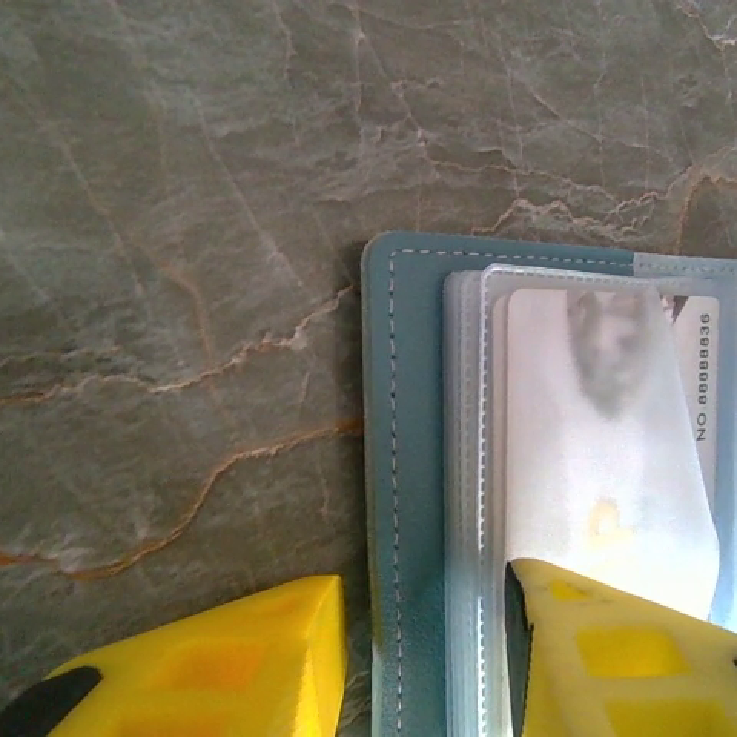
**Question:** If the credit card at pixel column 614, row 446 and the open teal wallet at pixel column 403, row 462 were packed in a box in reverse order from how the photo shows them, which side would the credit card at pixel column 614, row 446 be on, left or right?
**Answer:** Left.

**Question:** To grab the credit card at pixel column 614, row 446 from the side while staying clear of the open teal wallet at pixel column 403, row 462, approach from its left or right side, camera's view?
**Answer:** Right.

